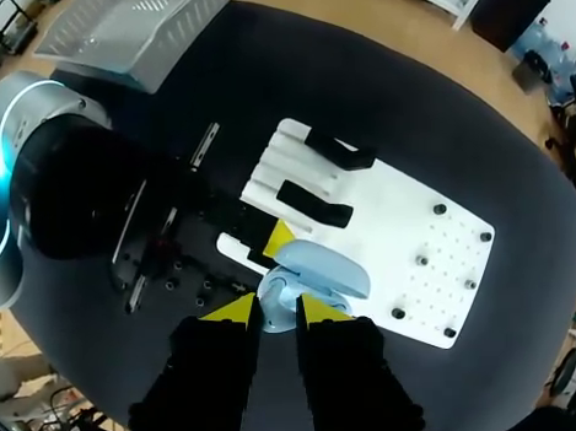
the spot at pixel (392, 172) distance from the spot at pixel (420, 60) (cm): 131.1
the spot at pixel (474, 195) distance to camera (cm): 26.4
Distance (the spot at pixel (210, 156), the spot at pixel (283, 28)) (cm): 21.1
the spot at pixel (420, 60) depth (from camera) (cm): 110.3
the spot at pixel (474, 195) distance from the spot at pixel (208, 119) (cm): 33.7
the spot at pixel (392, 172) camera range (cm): 26.2
